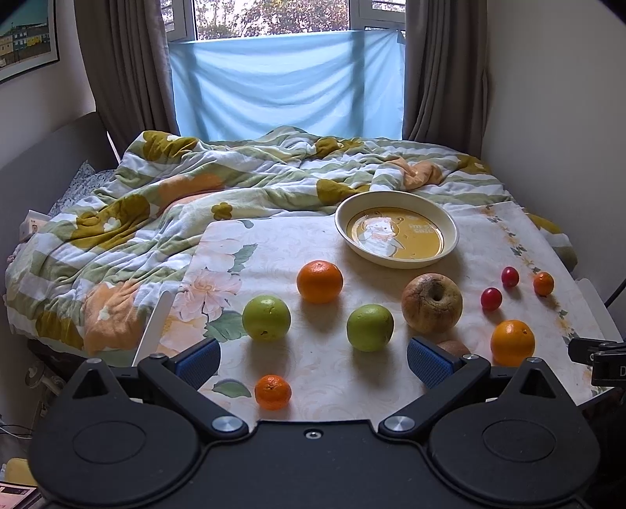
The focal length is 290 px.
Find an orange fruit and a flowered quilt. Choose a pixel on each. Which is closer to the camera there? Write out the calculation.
Orange fruit: at (320, 280), depth ≈ 34.0 cm
Flowered quilt: at (85, 283), depth ≈ 65.4 cm
Compare the depths: 34.0 < 65.4
Closer to the camera: orange fruit
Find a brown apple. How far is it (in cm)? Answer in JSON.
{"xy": [431, 299], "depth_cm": 29.2}
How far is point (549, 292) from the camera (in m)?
0.34
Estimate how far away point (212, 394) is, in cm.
27.6
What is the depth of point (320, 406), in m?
0.27
